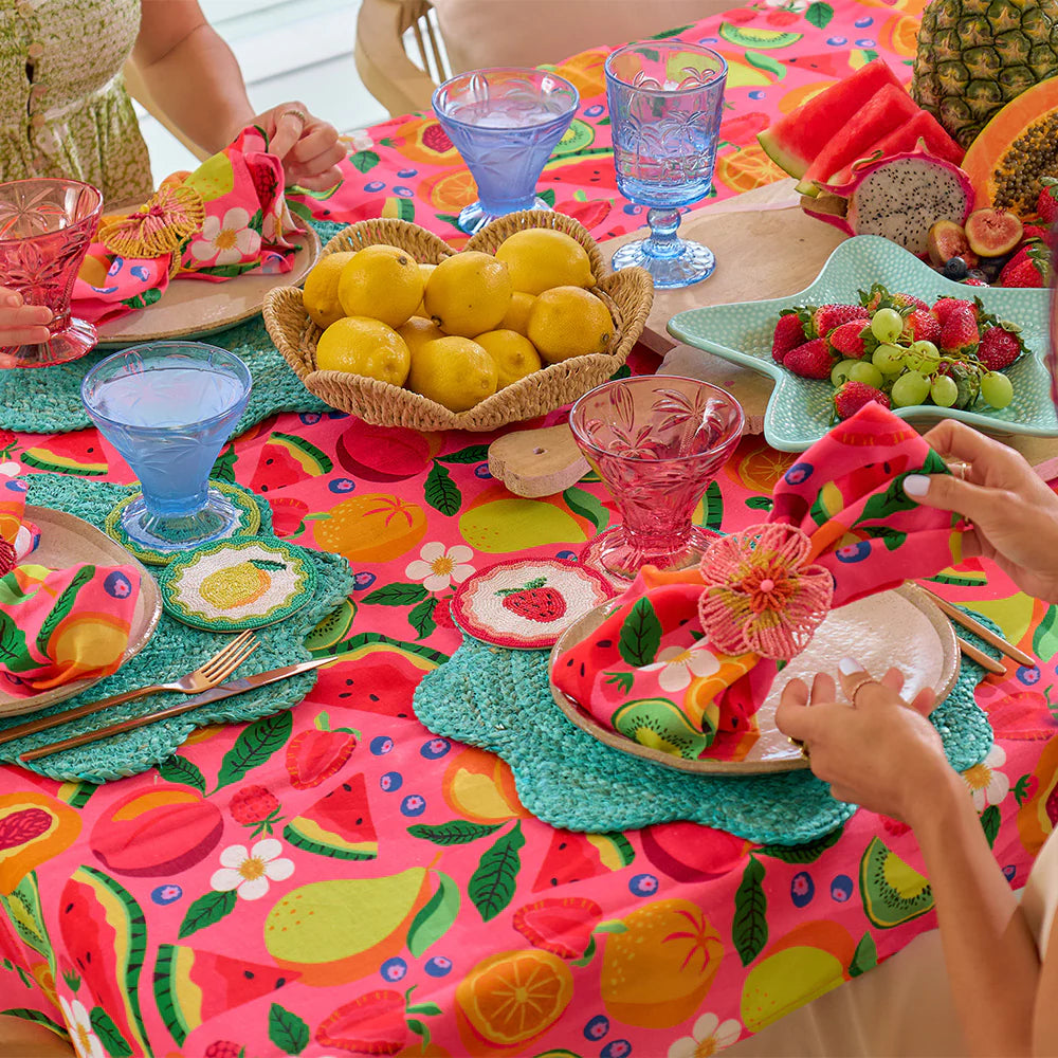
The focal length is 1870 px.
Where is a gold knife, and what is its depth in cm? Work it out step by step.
Position in the image: (180, 707)
Edge pixels: (18, 758), (332, 656)
Apparent size = sqrt((332 - 18)^2 + (758 - 656)^2) = 330 px
Actual size ≈ 22.0 cm
Distance = focal length * actual size / apparent size = 1870 * 22.0 / 330 = 124.7 cm
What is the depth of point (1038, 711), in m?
1.23
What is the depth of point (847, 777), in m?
1.11
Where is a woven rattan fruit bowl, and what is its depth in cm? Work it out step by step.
Position in the image: (509, 398)
Edge pixels: (277, 347), (645, 318)
Apparent size = sqrt((645 - 277)^2 + (347 - 318)^2) = 369 px
Actual size ≈ 29.2 cm
Distance = focal length * actual size / apparent size = 1870 * 29.2 / 369 = 148.0 cm
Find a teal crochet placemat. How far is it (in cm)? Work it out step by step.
Position in the image: (634, 783)
Edge pixels: (418, 715), (977, 762)
Apparent size = sqrt((977 - 418)^2 + (762 - 715)^2) = 561 px
Actual size ≈ 35.7 cm
Distance = focal length * actual size / apparent size = 1870 * 35.7 / 561 = 119.0 cm
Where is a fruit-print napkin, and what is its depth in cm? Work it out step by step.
Position in the image: (762, 594)
Edge pixels: (603, 724), (936, 454)
Apparent size = sqrt((936 - 603)^2 + (724 - 454)^2) = 429 px
Actual size ≈ 27.0 cm
Distance = focal length * actual size / apparent size = 1870 * 27.0 / 429 = 117.7 cm
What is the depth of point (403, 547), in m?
1.40
